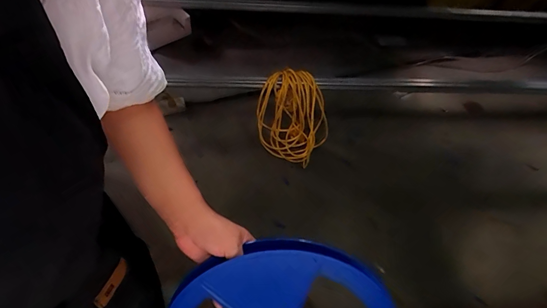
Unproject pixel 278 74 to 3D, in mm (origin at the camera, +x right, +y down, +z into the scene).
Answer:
(19, -295, 1281)

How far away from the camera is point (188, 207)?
1.412ft

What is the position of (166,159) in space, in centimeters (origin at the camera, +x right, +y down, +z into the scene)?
(-13.3, 0.7, 42.8)

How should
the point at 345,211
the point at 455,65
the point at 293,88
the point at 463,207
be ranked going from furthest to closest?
the point at 455,65
the point at 463,207
the point at 345,211
the point at 293,88

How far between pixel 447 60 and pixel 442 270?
1084mm

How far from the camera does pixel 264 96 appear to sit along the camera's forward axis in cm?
133.4

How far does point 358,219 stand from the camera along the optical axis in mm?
1439

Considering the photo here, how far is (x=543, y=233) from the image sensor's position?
1388 mm

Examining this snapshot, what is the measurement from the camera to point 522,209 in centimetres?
143.7

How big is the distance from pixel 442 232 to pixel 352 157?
19.62 inches

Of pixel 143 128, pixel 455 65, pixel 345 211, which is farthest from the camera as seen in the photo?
pixel 455 65

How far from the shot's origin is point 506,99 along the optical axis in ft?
5.03

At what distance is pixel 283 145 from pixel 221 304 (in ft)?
3.41

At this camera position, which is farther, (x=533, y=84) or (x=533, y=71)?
(x=533, y=71)

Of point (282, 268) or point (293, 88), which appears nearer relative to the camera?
point (282, 268)

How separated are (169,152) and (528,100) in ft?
5.29

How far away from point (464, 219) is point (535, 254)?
0.30 metres

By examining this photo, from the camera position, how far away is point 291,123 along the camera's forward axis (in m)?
1.42

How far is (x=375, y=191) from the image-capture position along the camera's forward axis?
5.053ft

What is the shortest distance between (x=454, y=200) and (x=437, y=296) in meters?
0.50

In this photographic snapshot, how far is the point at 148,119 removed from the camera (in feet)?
1.37

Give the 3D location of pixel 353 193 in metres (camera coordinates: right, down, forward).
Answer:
(0.344, 0.171, 1.499)

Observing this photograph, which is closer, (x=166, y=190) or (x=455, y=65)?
(x=166, y=190)
